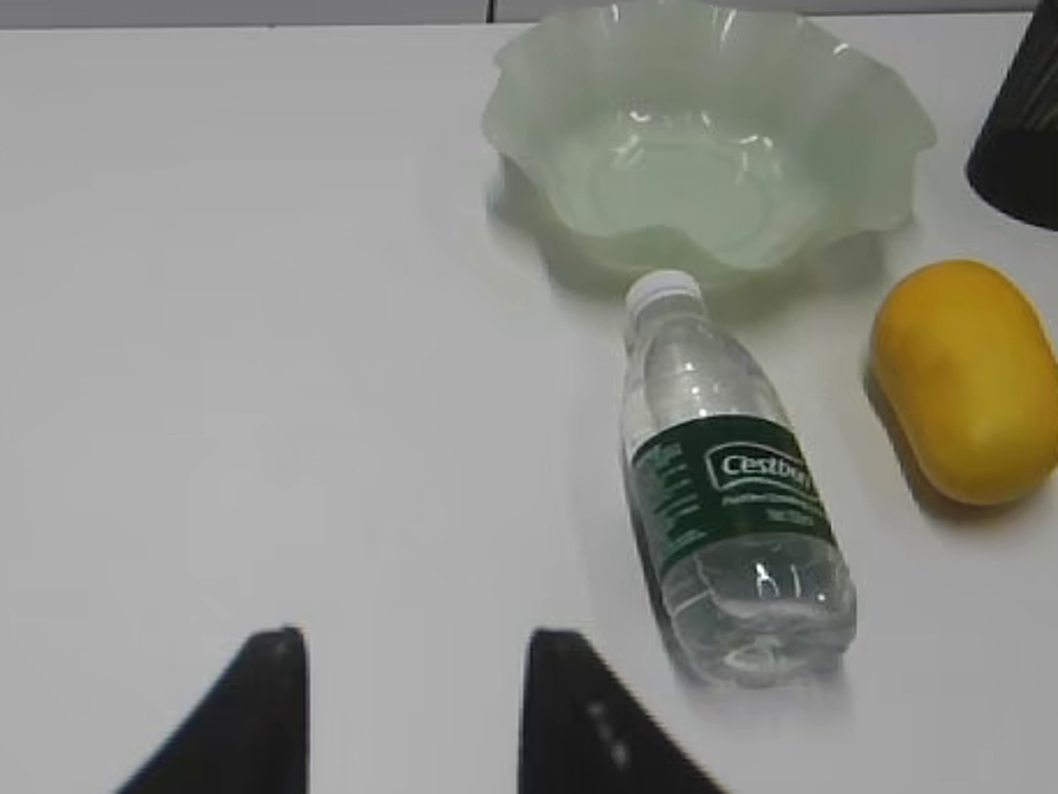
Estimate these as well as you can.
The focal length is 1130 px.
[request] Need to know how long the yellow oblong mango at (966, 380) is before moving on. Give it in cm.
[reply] 10.0 cm
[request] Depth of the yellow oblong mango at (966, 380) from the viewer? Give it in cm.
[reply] 42.7 cm
